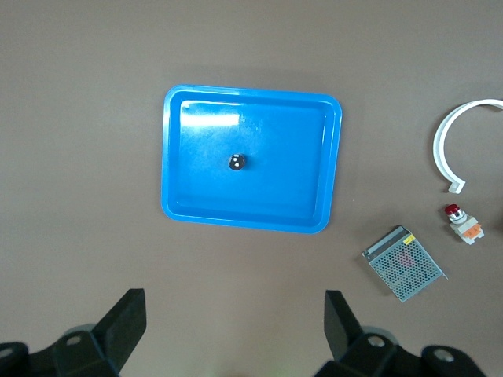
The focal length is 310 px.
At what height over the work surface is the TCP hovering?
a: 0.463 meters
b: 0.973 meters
a
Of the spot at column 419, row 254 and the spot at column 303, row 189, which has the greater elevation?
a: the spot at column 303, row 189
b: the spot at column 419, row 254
b
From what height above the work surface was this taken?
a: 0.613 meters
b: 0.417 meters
a
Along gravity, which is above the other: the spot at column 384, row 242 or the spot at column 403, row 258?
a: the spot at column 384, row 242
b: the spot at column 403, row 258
b
